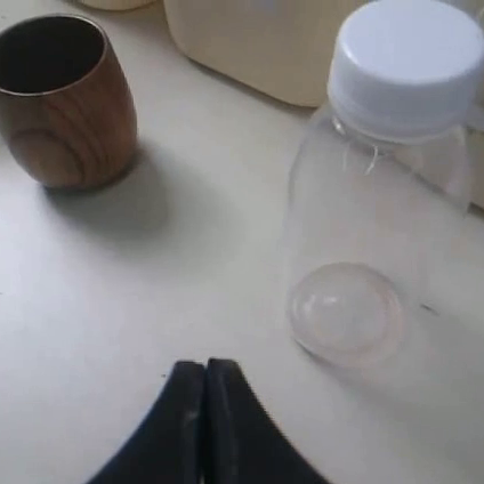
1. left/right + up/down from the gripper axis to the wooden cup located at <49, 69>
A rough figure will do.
The alignment correction needed for the wooden cup located at <49, 69> in the end effector's frame is 3 inches to the left and 2 inches up.
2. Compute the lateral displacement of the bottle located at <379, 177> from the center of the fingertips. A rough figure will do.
Roughly 2 inches to the right.
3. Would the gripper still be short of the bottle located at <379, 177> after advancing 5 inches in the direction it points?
No.
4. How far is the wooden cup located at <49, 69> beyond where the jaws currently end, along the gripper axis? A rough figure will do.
The wooden cup located at <49, 69> is 9 inches ahead.
